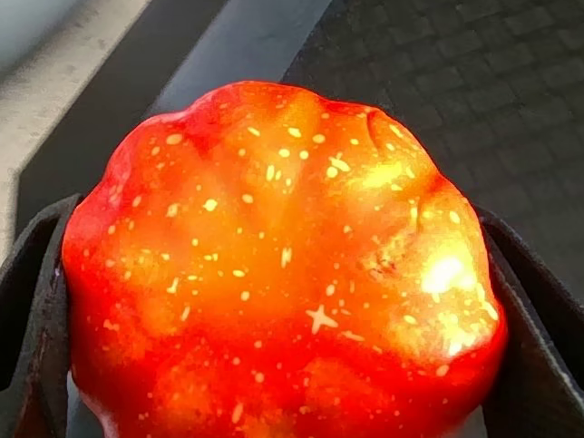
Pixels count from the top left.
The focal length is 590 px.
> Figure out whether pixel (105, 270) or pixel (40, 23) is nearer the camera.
pixel (105, 270)
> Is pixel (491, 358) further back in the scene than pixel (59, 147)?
nope
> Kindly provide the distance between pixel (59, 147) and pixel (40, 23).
about 0.068m
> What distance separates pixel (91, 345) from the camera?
about 0.089m
